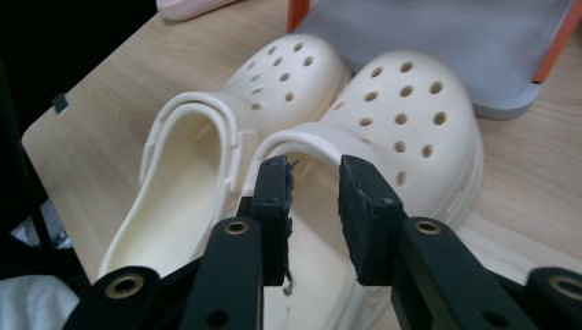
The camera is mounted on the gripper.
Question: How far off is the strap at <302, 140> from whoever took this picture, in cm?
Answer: 13.0 centimetres

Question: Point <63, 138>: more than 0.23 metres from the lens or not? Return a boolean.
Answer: true

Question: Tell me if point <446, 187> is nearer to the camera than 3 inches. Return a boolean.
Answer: false

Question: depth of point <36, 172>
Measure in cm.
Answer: 38.7 centimetres

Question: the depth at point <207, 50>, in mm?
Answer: 393 millimetres

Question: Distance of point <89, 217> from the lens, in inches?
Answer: 12.2 inches

